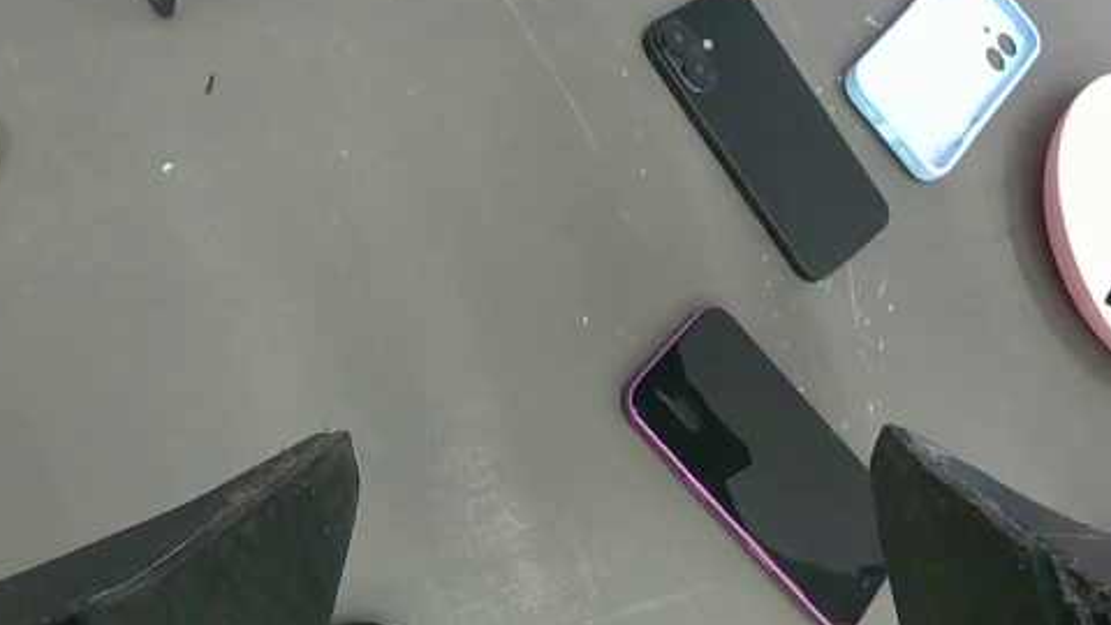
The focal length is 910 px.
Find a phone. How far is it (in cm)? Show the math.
Pixel: (718, 56)
Edges: (684, 5), (852, 254)
Size in the image = √((852 − 684)² + (254 − 5)²) = 300 px
Real size ≈ 14.6 cm
Distance = focal length × real size ÷ size in the image = 910 × 14.6 ÷ 300 = 44.3 cm
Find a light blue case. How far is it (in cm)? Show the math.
Pixel: (929, 82)
Edges: (898, 21), (994, 111)
Size in the image = √((994 − 898)² + (111 − 21)²) = 132 px
Real size ≈ 7.8 cm
Distance = focal length × real size ÷ size in the image = 910 × 7.8 ÷ 132 = 53.8 cm
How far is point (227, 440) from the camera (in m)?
0.312
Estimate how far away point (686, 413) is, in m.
0.386
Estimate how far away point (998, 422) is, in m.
0.471
